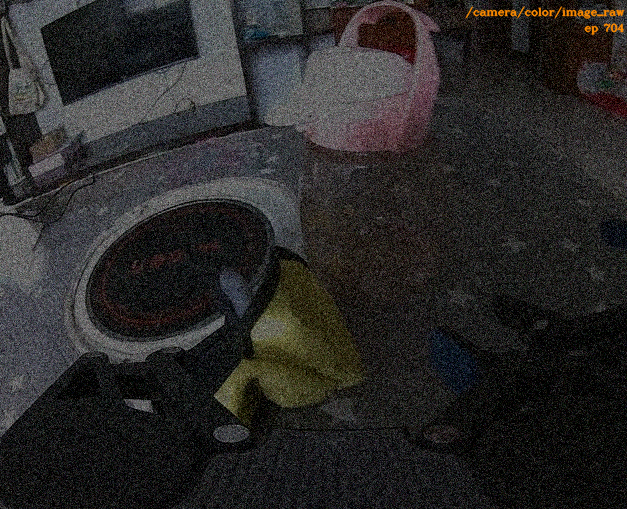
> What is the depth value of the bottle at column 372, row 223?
Roughly 23.7 centimetres from the viewpoint.
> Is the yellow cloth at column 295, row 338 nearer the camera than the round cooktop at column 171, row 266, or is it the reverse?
That's the yellow cloth.
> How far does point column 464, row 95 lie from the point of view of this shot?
266.0 centimetres from the camera.
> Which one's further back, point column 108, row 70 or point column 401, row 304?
Point column 108, row 70 sits farther back.
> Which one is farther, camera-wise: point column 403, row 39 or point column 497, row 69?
It's point column 497, row 69.
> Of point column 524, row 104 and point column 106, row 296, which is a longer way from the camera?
Point column 524, row 104 is farther.
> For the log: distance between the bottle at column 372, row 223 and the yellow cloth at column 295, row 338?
Around 9.2 centimetres, point to point.
